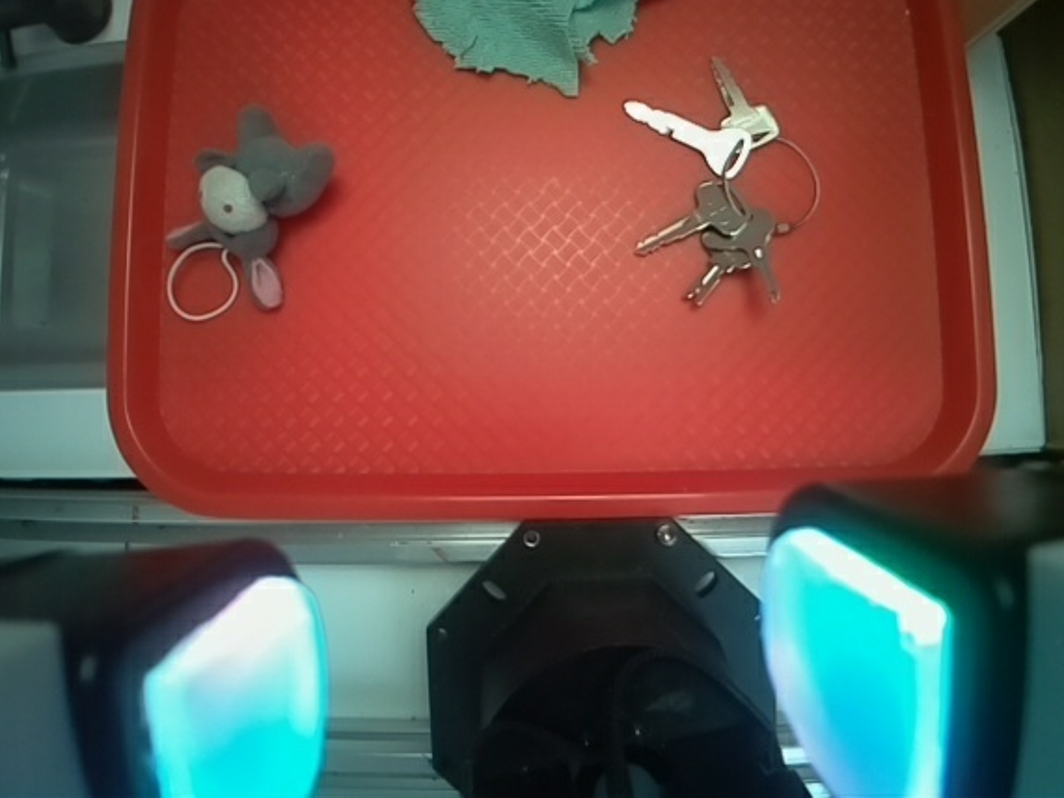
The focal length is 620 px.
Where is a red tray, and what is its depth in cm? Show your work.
Pixel: (543, 444)
Endpoints: (116, 211), (981, 211)
Apparent size = 981 − 116 = 865 px
Physical size ≈ 42.3 cm
Depth = focal length × physical size / apparent size = 620 × 42.3 / 865 = 30.3 cm
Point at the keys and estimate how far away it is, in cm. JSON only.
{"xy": [727, 202], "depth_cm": 30.1}
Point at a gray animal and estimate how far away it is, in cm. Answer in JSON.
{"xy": [250, 198], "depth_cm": 25.9}
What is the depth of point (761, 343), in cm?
29.9
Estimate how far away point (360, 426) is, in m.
0.293
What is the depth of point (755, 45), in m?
0.308
